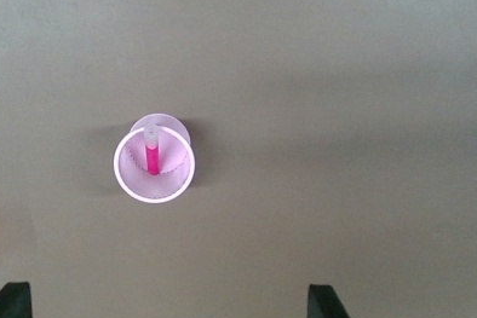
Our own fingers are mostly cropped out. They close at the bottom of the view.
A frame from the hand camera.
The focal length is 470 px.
[INFO] jaw tip to the pink marker located at (151, 131) distance (millimetres): 358
